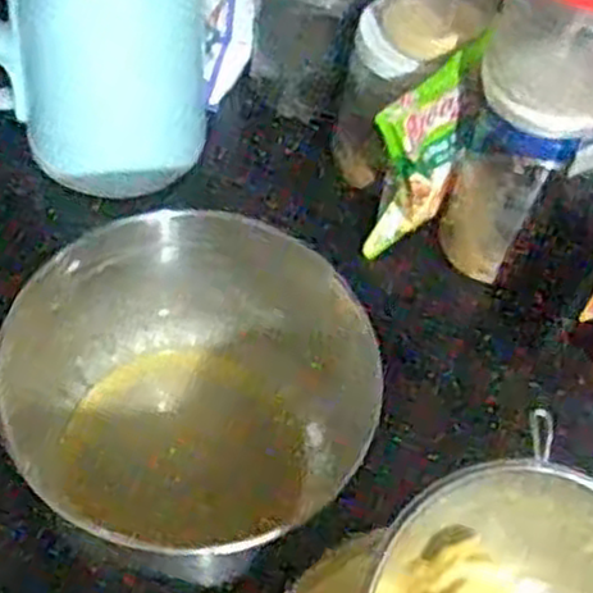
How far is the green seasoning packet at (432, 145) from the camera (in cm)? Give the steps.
Opposite edges: (488, 32), (366, 259)
Actual size ≈ 19.6 cm
Size in the image = √((488 - 366)² + (259 - 32)²) = 258 px
Focal length ≈ 940 px
Depth = focal length × actual size / size in the image = 940 × 19.6 / 258 = 71.4 cm
